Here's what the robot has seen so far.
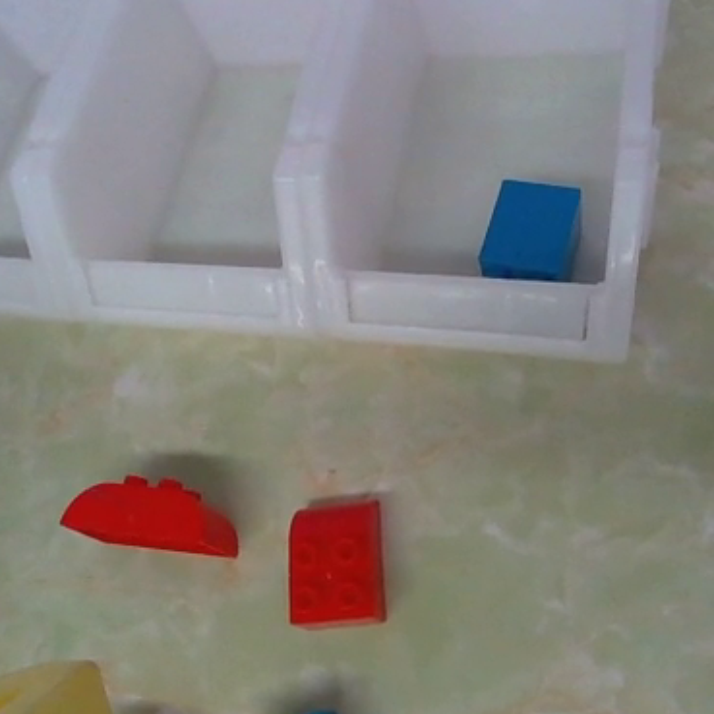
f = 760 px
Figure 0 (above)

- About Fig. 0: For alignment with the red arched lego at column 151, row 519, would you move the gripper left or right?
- Left.
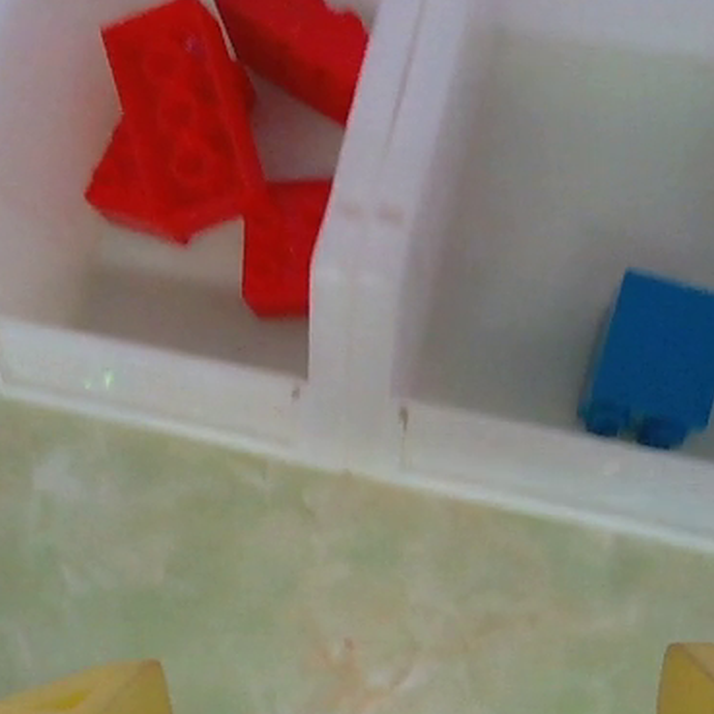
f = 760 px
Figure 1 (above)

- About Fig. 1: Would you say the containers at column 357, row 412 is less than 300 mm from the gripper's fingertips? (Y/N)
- Y.
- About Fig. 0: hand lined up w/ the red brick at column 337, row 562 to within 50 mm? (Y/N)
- N.
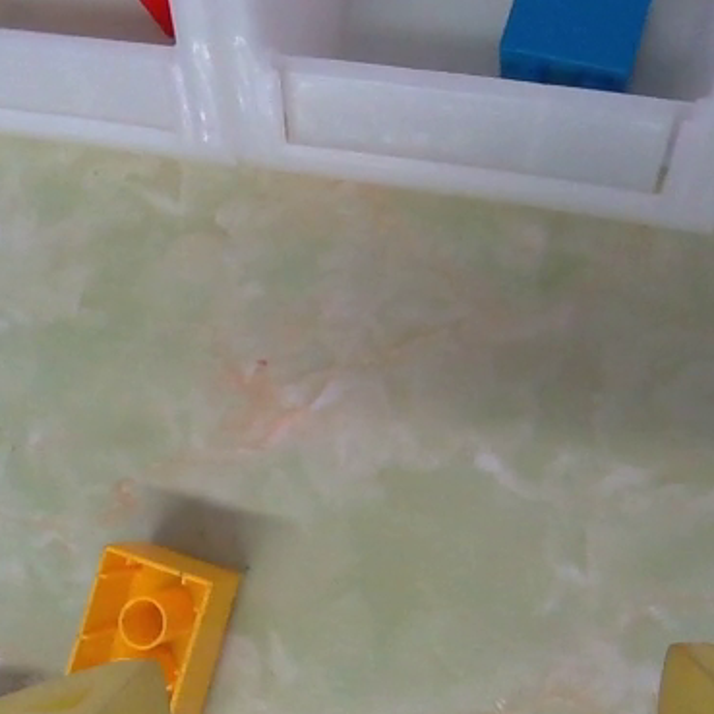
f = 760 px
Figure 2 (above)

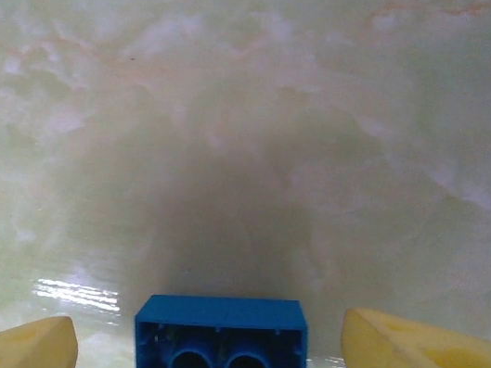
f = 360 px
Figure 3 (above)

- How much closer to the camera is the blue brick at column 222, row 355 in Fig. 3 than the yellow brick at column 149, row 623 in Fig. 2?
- 87 mm.
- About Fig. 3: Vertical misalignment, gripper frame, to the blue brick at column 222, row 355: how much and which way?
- 17 mm down.
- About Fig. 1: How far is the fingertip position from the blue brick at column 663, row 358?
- 141 mm.
